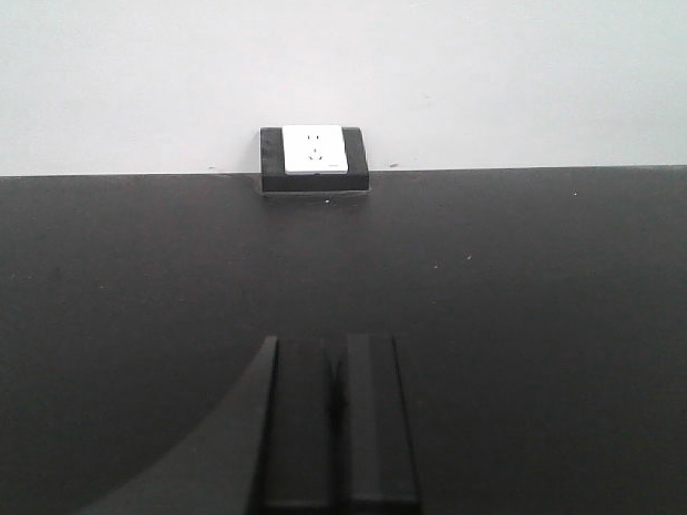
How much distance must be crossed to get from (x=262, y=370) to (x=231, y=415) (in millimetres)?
14

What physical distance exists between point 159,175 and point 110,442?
516mm

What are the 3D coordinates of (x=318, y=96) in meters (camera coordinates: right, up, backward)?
(-0.035, 0.228, -0.768)

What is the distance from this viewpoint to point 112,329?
434 millimetres

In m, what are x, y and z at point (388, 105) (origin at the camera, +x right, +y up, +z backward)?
(0.065, 0.220, -0.789)

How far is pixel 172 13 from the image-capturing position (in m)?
0.688

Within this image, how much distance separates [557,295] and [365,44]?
433 millimetres

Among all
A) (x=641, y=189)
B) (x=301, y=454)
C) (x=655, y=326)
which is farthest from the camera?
(x=641, y=189)

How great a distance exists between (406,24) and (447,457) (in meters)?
0.591

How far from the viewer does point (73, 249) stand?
55.8 centimetres

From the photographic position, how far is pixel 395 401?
0.096 meters

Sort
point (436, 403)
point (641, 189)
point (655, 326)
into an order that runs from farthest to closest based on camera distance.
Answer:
point (641, 189) → point (655, 326) → point (436, 403)

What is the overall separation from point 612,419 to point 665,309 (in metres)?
0.177

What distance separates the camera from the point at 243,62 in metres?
0.730

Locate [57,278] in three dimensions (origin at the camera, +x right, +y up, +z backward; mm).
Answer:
(-263, -19, -504)

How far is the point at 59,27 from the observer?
2.213 feet

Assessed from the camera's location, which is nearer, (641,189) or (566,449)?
(566,449)

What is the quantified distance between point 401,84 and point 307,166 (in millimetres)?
186

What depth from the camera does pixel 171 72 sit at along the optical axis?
72.2cm

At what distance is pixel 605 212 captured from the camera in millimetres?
706

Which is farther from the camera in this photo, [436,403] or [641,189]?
[641,189]

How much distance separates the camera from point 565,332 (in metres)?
0.453

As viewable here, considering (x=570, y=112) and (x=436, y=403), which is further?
(x=570, y=112)
